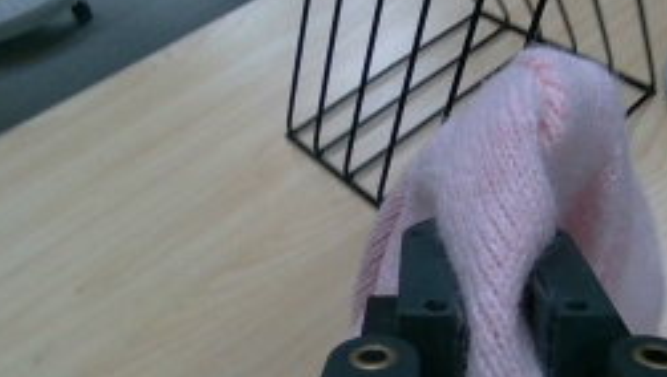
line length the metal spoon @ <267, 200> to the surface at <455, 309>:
Not in the image
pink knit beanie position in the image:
<551, 155>
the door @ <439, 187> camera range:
Not found
